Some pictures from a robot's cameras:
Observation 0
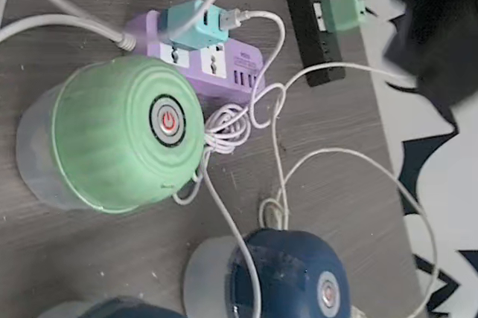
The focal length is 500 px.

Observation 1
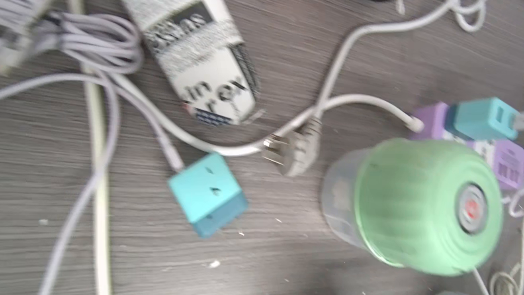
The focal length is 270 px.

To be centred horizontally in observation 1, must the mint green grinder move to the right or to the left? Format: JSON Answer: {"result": "left"}
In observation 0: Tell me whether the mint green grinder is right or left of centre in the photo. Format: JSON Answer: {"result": "left"}
